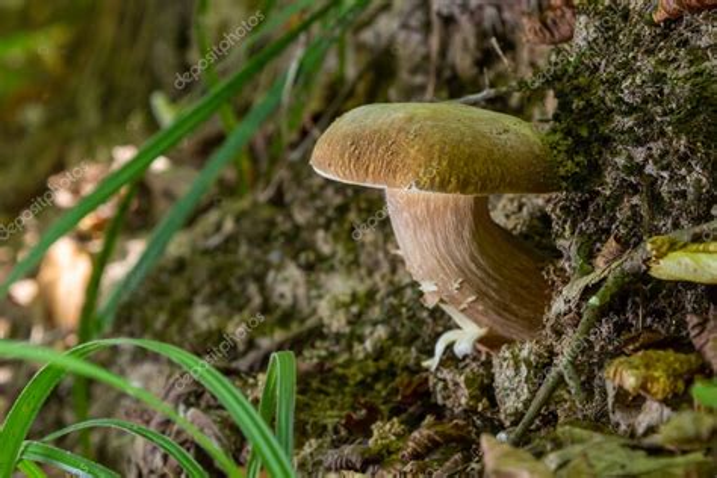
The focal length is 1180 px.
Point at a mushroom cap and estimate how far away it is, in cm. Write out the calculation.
Pixel: (436, 148)
Opposite edges: (318, 142), (548, 158)
Size in pixels = √((548 − 318)² + (158 − 142)²) = 231 px
Physical size ≈ 8.5 cm
Distance from the camera = focal length × physical size ÷ size in pixels = 1180 × 8.5 ÷ 231 = 43.4 cm
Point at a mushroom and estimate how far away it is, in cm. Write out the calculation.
Pixel: (451, 209)
Opposite edges: (391, 106), (527, 336)
Size in pixels = √((527 − 391)² + (336 − 106)²) = 267 px
Physical size ≈ 10.2 cm
Distance from the camera = focal length × physical size ÷ size in pixels = 1180 × 10.2 ÷ 267 = 45.1 cm
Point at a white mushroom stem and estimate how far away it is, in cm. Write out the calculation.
Pixel: (469, 262)
Opposite edges: (387, 189), (539, 329)
Size in pixels = √((539 − 387)² + (329 − 189)²) = 207 px
Physical size ≈ 8.3 cm
Distance from the camera = focal length × physical size ÷ size in pixels = 1180 × 8.3 ÷ 207 = 47.3 cm
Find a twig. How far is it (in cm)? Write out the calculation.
Pixel: (577, 342)
Opposite edges: (512, 442), (640, 248)
Size in pixels = √((640 − 512)² + (442 − 248)²) = 232 px
Physical size ≈ 8.4 cm
Distance from the camera = focal length × physical size ÷ size in pixels = 1180 × 8.4 ÷ 232 = 42.7 cm
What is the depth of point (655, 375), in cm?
38.1
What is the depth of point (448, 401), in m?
0.500
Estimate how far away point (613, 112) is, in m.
0.464
